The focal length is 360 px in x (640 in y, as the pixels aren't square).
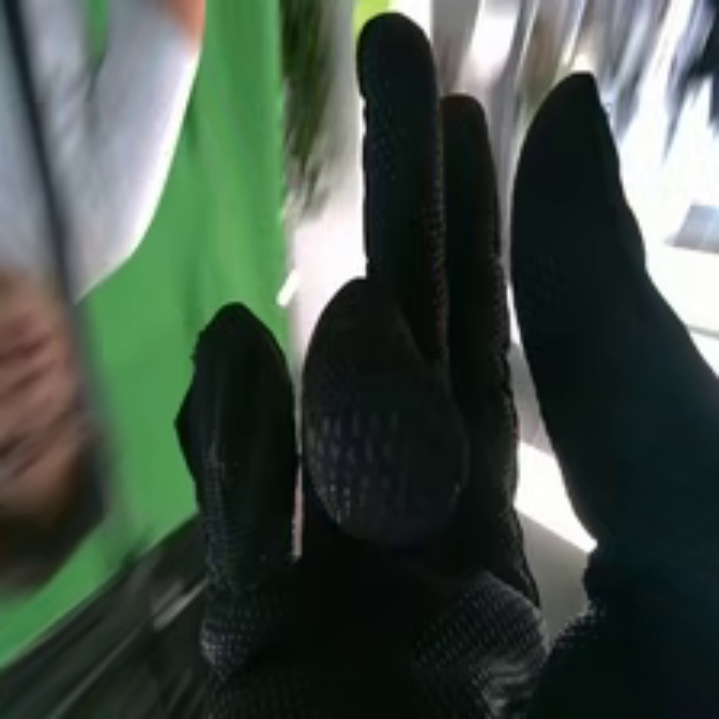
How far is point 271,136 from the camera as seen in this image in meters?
1.076

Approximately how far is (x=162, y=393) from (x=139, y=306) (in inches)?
6.07

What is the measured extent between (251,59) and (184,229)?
32.5 cm

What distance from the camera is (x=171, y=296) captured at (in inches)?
40.67

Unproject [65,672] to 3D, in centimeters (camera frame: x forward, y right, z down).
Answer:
(144.3, -119.2, 71.3)

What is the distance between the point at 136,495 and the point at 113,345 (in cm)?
25.4

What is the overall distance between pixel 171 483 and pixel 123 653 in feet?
2.516

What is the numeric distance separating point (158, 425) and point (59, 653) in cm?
90.2

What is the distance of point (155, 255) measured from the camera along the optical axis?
0.989 meters

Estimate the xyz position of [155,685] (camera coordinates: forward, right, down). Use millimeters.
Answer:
(1563, -901, 805)

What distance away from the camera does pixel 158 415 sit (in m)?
1.060

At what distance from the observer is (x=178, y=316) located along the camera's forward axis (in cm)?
105.1

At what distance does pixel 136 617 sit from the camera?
5.008ft

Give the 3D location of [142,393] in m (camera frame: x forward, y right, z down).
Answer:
(1.029, -0.628, 0.059)

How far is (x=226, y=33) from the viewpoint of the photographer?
0.940 m

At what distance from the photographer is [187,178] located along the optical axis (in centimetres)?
98.7

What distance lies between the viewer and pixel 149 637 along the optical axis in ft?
5.082
